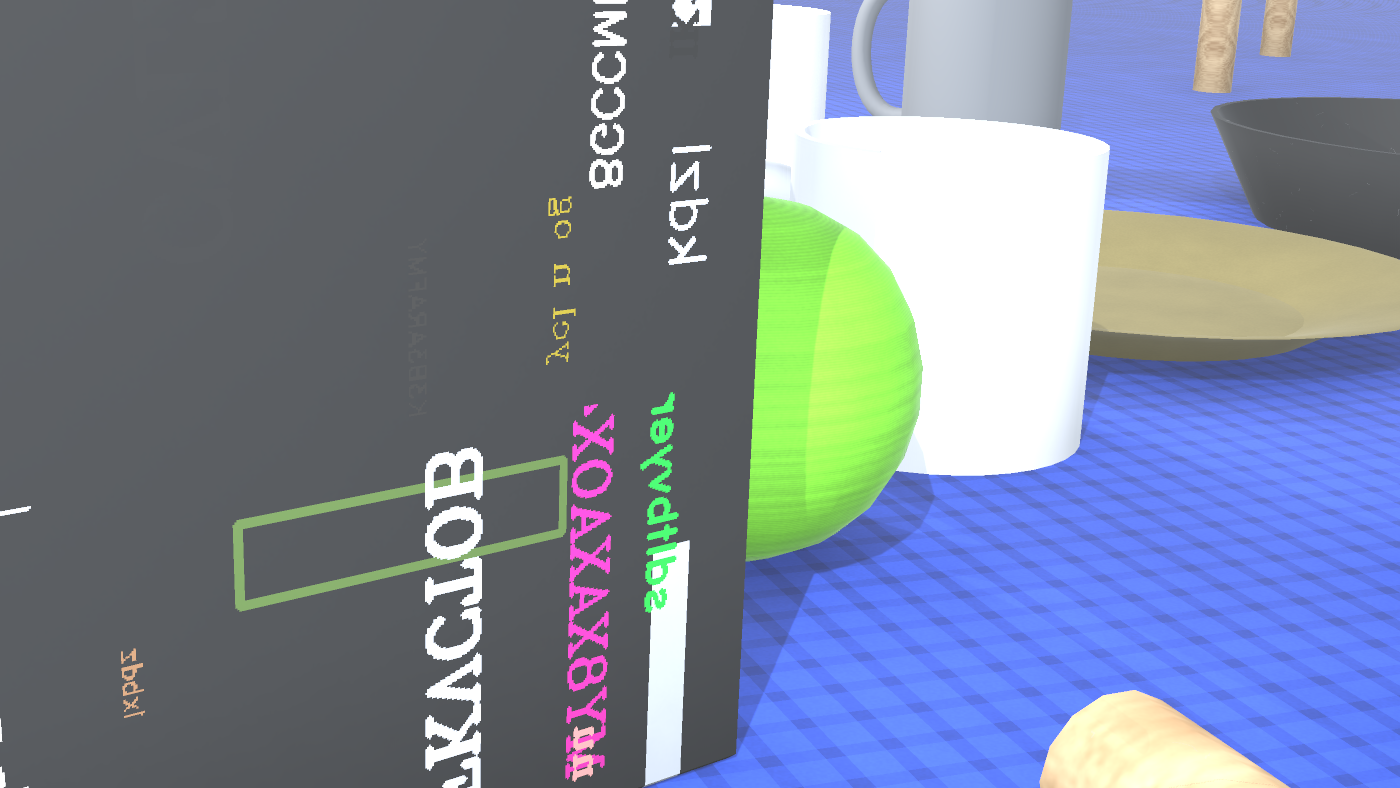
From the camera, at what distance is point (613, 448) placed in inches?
10.34

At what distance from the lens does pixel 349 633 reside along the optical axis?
24.1 centimetres

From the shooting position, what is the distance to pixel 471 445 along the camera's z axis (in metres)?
0.247

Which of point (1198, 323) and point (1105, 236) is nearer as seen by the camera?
point (1198, 323)

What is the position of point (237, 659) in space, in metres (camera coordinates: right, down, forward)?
(-0.059, 0.034, 0.231)

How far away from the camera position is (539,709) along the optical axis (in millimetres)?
266

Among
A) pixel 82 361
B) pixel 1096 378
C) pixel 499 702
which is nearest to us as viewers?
pixel 82 361

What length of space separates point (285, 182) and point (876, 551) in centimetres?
20.0

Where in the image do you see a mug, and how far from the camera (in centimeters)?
(973, 270), 42.7 centimeters

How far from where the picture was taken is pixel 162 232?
21.1 centimetres

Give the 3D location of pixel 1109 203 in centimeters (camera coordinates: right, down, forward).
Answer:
(19.0, -8.8, 84.1)

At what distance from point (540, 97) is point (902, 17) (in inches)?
70.85

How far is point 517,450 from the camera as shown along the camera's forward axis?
0.252 meters

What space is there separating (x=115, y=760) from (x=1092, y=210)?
28.9 centimetres

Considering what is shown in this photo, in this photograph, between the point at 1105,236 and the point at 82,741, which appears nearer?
the point at 82,741

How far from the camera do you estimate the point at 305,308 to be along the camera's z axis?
0.226 meters

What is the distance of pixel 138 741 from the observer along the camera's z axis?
8.87 inches
